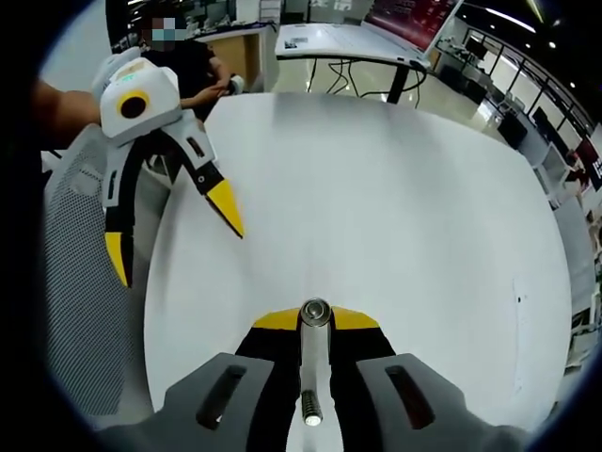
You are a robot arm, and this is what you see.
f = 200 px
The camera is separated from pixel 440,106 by 2035 millimeters.
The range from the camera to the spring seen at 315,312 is 115 millimeters.
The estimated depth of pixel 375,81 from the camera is 1751 millimeters.
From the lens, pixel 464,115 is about 2109 millimeters away.
